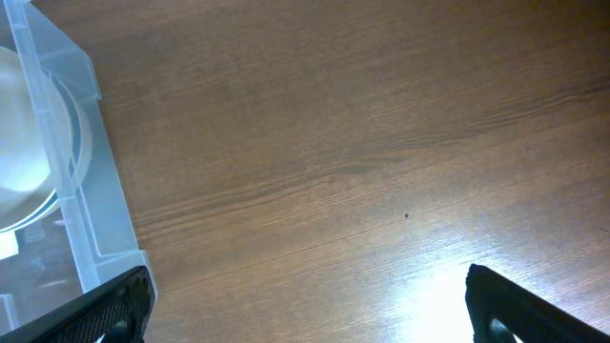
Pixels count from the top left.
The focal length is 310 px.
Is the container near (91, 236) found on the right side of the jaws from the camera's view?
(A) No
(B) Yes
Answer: (A)
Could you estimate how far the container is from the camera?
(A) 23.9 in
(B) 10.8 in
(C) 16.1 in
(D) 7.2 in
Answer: (B)
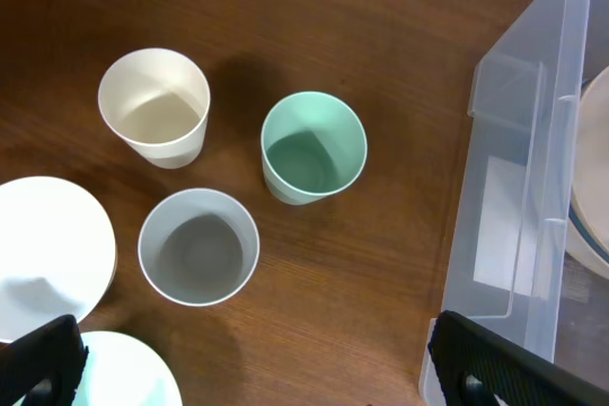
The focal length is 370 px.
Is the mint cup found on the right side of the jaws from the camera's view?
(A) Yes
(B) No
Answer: (A)
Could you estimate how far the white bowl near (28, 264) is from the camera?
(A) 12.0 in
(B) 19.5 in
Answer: (A)
